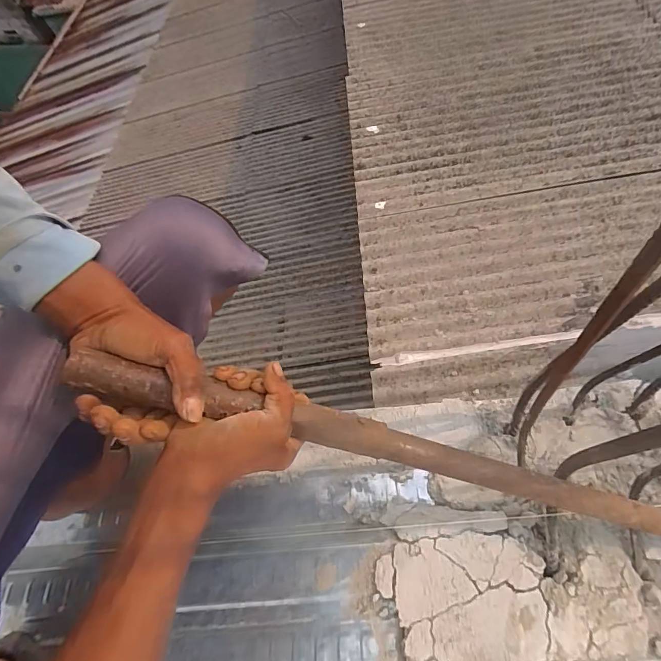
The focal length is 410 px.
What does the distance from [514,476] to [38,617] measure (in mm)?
596

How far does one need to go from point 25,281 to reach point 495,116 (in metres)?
2.12

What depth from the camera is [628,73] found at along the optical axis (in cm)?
181.1

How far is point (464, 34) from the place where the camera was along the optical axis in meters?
2.17

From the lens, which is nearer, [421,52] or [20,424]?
[20,424]

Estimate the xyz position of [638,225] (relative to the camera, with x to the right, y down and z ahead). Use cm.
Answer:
(117.8, -40.3, 140.3)

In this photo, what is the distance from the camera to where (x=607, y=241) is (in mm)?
1402

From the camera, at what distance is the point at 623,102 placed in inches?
68.63

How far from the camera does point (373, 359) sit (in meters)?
1.44

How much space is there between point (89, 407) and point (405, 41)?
2.68 meters

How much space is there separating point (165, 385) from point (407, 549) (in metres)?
0.36

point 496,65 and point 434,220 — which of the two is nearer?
point 434,220

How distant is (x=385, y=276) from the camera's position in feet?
5.20

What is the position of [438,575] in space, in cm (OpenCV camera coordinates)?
(13.2, 28.4, 50.7)

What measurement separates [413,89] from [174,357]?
90.26 inches

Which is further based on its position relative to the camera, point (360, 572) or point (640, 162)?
point (640, 162)

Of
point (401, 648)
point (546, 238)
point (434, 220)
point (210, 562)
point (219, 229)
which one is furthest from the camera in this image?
point (434, 220)

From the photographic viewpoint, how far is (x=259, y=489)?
651mm

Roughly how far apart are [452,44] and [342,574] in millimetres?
2653

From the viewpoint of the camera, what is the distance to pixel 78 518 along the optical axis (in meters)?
0.69

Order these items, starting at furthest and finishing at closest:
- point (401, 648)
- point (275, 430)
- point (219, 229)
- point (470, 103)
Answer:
point (470, 103), point (401, 648), point (219, 229), point (275, 430)

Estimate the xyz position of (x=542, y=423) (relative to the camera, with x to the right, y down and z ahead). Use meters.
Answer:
(0.315, 0.132, 0.590)

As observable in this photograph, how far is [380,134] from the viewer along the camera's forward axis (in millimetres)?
1978
